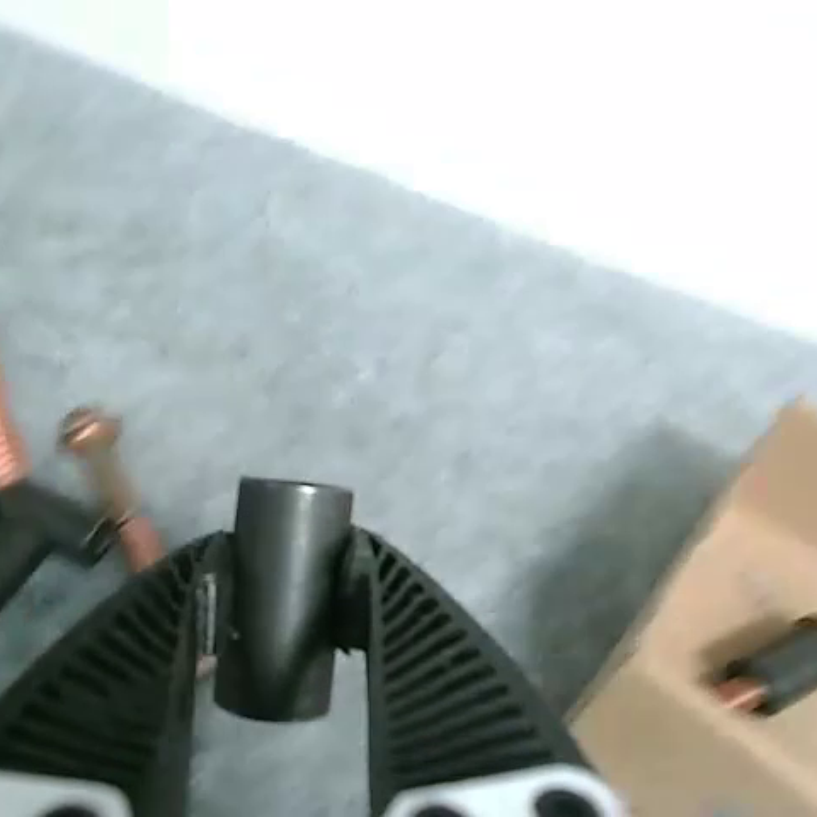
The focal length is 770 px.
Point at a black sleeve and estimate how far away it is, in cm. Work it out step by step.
Pixel: (276, 605)
Edges: (270, 721), (300, 483)
Size in the image = sqrt((300 - 270)^2 + (721 - 483)^2) = 240 px
Real size: about 3.7 cm
Distance from the camera = focal length * real size / size in the image = 770 * 3.7 / 240 = 11.9 cm
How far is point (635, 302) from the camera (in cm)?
40.2
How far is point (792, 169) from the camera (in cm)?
37.6
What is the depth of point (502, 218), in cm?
44.7
